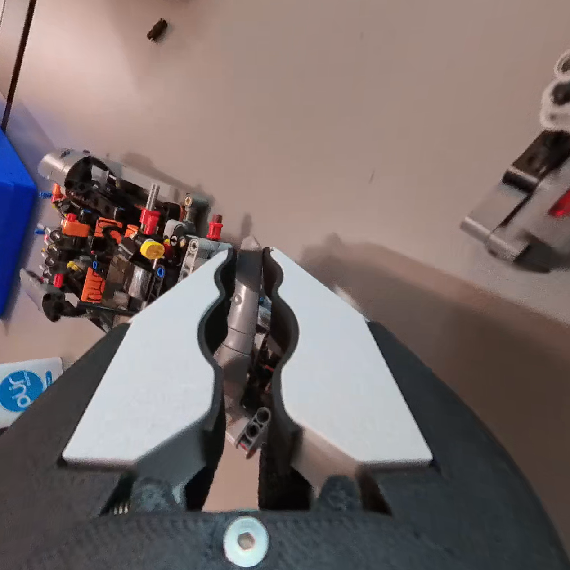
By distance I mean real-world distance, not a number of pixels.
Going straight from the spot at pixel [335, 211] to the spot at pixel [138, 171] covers 15.9 centimeters.
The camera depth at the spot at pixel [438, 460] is 6.6 centimeters.
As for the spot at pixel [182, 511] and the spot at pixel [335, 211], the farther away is the spot at pixel [335, 211].
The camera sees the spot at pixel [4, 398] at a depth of 26.8 centimeters.
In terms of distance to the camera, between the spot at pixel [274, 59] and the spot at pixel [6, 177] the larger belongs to the spot at pixel [6, 177].
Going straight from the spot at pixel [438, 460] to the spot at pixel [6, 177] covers 41.0 centimeters.
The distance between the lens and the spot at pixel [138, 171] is 24.7 centimeters.
